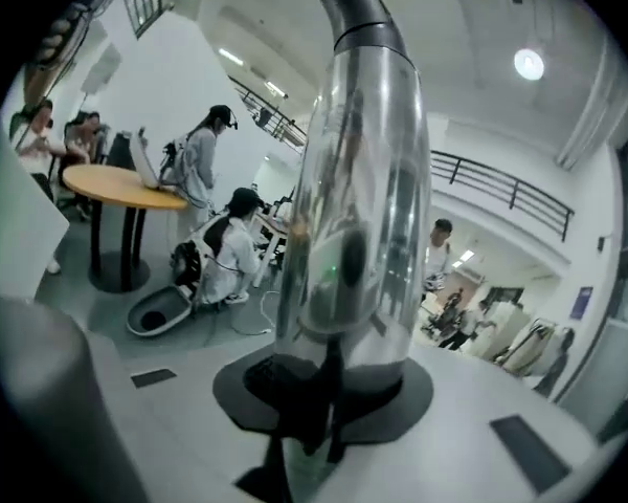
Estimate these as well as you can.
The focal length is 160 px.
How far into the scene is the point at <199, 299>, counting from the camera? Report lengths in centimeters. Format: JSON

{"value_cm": 98.8}

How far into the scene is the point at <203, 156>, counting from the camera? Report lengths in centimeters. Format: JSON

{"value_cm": 96.0}

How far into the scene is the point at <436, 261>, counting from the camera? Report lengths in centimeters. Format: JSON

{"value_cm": 136.6}

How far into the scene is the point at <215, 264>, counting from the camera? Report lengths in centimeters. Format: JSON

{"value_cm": 96.2}

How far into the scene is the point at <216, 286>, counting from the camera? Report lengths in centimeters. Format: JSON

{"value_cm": 103.8}

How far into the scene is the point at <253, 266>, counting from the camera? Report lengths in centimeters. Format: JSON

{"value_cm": 125.1}

